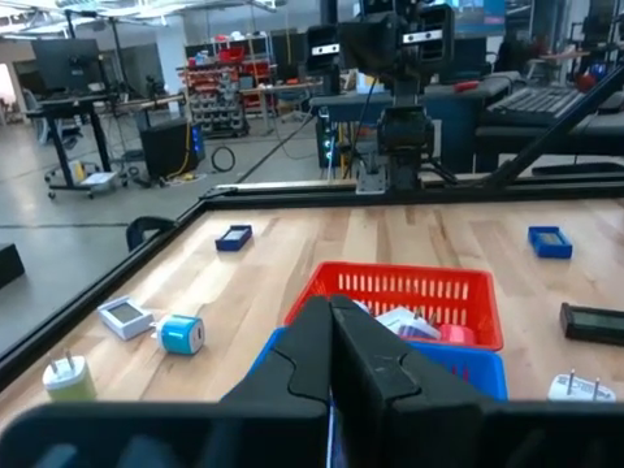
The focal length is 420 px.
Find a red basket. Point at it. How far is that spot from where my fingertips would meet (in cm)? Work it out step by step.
Where the fingertips would meet: pixel (328, 311), depth: about 11.0 cm
Red basket: pixel (446, 293), depth: about 37.8 cm
Forward = object depth - fingertip depth = 37.8 - 11.0 = 26.8 cm
Right of the fingertips: about 13.1 cm
Down from the fingertips: about 3.1 cm
Total distance = sqrt(forward^2 + right^2 + down^2) = sqrt(26.8^2 + 13.1^2 + 3.1^2) = 30.0 cm
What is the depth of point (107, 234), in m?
3.147
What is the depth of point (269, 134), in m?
5.497
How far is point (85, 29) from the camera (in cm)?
480.7
